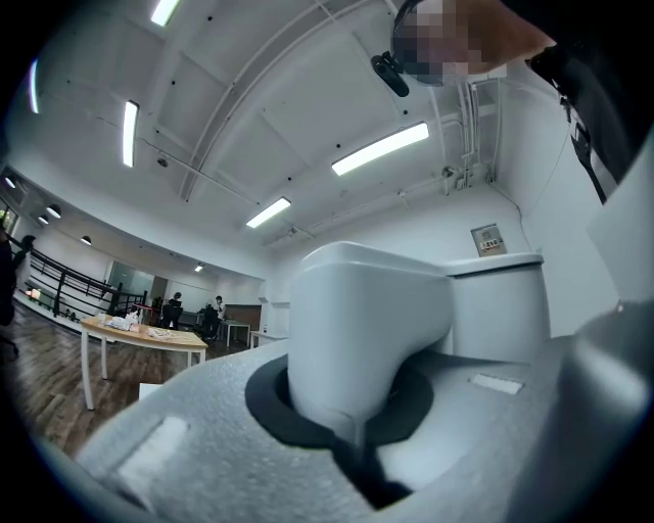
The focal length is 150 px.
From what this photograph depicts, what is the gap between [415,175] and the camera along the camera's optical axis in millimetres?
2172

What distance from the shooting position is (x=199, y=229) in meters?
2.958

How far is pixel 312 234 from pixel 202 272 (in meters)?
4.626

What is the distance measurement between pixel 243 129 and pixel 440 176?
9.759ft

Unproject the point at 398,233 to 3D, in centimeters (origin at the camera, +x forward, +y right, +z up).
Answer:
(251.0, 116.8, 42.5)

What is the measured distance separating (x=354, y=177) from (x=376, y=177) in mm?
375

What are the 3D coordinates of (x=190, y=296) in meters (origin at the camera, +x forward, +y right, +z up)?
(4.305, -4.931, -1.372)

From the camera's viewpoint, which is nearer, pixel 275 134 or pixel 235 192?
pixel 275 134

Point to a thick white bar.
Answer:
[358, 338]

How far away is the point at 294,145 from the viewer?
194.7 centimetres

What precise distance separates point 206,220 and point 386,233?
159.10 inches

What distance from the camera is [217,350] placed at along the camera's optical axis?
299.8 cm

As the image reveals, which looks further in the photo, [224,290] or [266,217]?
[224,290]

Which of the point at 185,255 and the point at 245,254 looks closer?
the point at 185,255

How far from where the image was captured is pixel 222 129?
151.0 centimetres

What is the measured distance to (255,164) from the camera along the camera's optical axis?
7.279 ft

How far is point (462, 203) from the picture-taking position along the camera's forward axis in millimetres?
1974

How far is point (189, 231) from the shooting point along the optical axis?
9.067 ft
